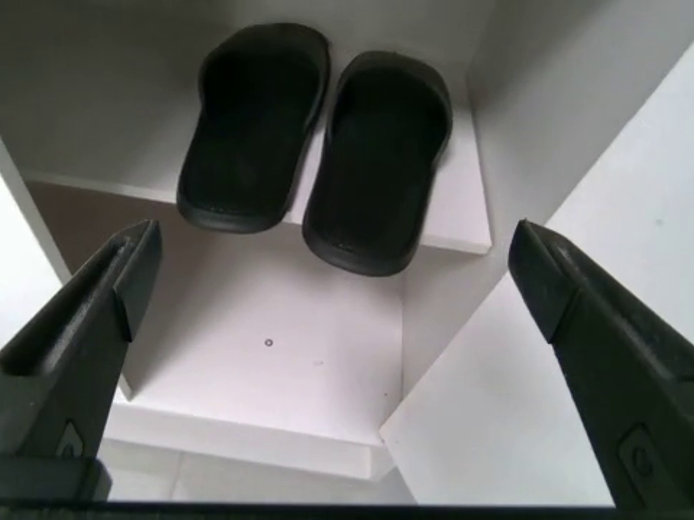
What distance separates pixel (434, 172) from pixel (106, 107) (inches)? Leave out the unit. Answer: 9.1
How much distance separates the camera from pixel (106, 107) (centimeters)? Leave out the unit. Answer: 31.9
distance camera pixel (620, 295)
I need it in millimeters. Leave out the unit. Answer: 95
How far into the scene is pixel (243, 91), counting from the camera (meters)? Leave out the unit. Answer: 0.310
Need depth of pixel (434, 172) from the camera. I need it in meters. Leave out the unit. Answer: 0.314
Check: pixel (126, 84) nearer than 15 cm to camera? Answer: No.
